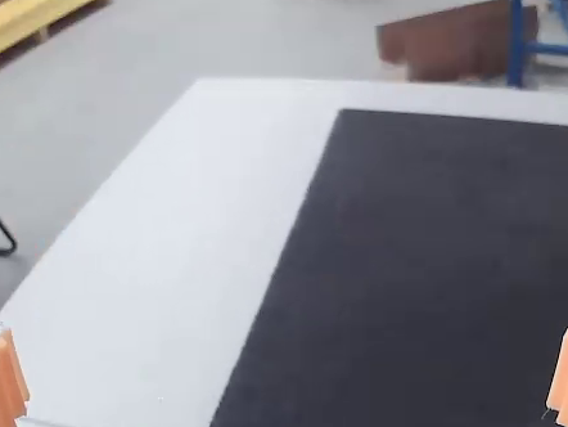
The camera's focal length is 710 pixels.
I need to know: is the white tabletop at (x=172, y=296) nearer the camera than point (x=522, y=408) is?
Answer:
No
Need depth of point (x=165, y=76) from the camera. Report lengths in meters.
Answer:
3.58
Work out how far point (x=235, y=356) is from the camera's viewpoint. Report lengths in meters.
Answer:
0.58
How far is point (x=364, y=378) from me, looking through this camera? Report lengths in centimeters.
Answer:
54
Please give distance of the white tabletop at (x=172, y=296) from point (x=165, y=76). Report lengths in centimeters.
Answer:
307
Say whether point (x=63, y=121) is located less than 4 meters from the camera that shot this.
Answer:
Yes
